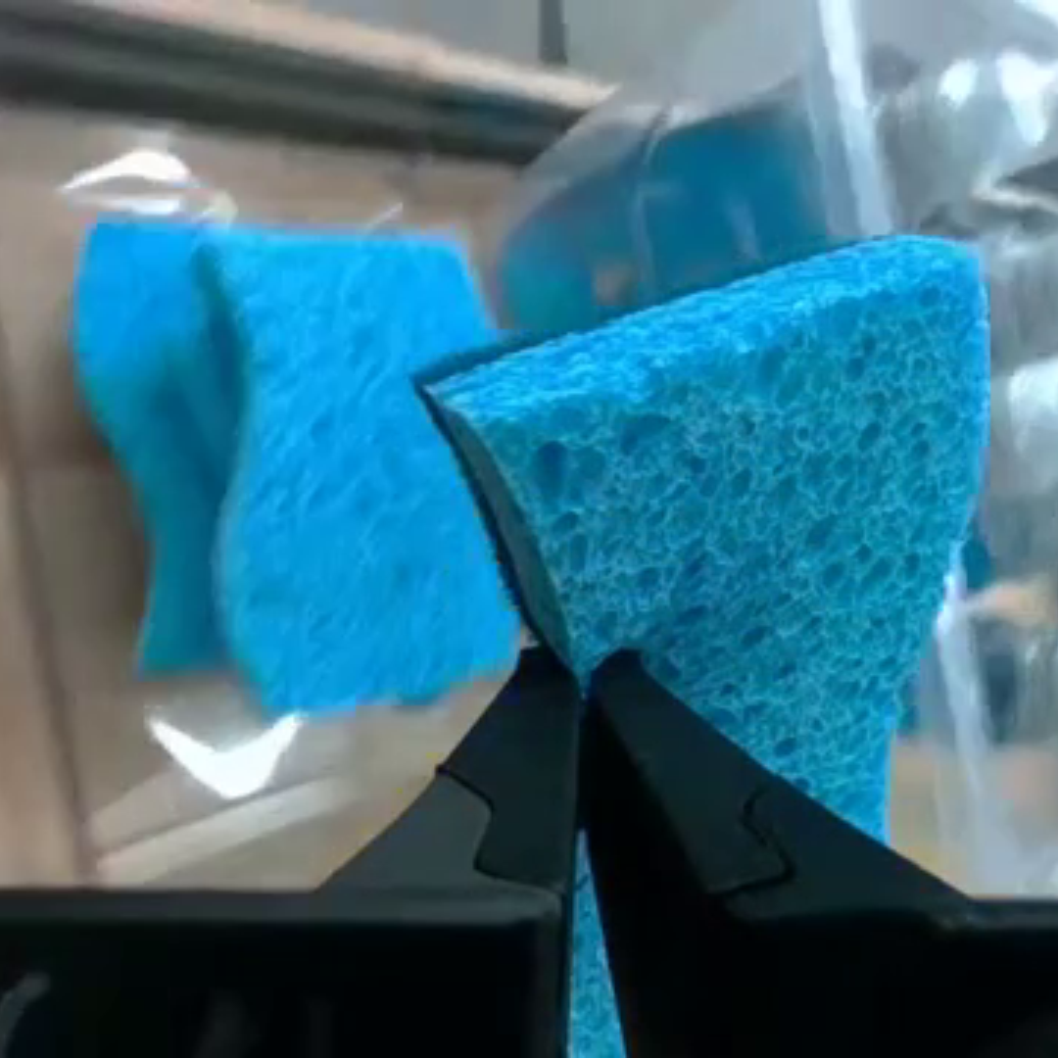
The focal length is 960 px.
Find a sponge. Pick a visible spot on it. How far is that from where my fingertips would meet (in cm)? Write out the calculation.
Where the fingertips would meet: at (592, 704), depth ≈ 11.0 cm
Sponge: at (362, 601), depth ≈ 20.9 cm
Forward = object depth - fingertip depth = 20.9 - 11.0 = 9.9 cm
Right of the fingertips ≈ -4.1 cm
Down from the fingertips ≈ -0.5 cm
Total distance = sqrt(forward^2 + right^2 + down^2) = sqrt(9.9^2 + (-4.1)^2 + (-0.5)^2) = 10.7 cm
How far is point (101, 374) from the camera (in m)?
0.223
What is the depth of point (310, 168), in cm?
29.2
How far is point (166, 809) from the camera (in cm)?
24.4
